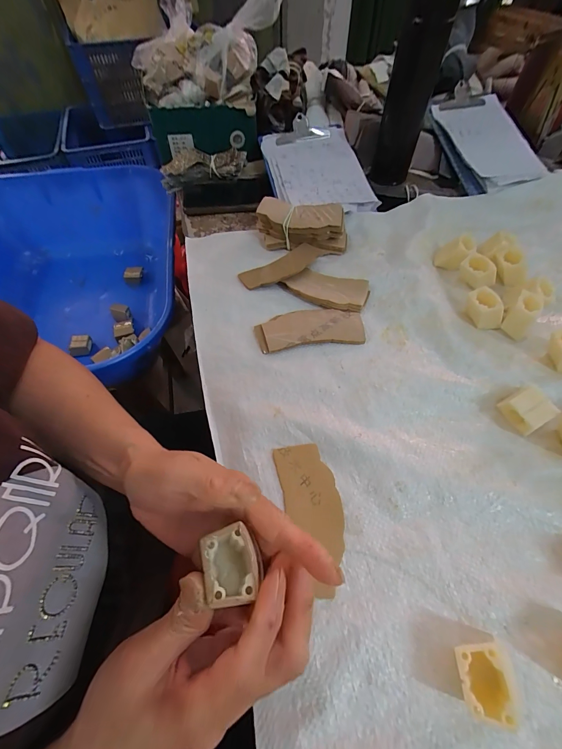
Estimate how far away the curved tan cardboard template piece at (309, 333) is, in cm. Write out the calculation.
Edges: (255, 335), (363, 324)
True size ~ 12.4 cm
Size in pixels = sqrt((363 - 255)**2 + (335 - 324)**2) = 109 px
Focal length ~ 320 px
Depth = focal length * true size / size in pixels = 320 * 12.4 / 109 = 36.4 cm
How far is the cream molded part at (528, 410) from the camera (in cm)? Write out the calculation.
Edges: (507, 423), (547, 396)
True size ~ 4.5 cm
Size in pixels = sqrt((547 - 507)**2 + (423 - 396)**2) = 48 px
Depth = focal length * true size / size in pixels = 320 * 4.5 / 48 = 30.0 cm
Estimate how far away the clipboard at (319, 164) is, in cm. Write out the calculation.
Edges: (262, 139), (376, 210)
True size ~ 21.5 cm
Size in pixels = sqrt((376 - 262)**2 + (210 - 139)**2) = 134 px
Depth = focal length * true size / size in pixels = 320 * 21.5 / 134 = 51.3 cm
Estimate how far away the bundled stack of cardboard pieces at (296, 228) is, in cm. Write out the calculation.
Edges: (257, 222), (345, 228)
True size ~ 12.1 cm
Size in pixels = sqrt((345 - 257)**2 + (228 - 222)**2) = 88 px
Depth = focal length * true size / size in pixels = 320 * 12.1 / 88 = 44.0 cm
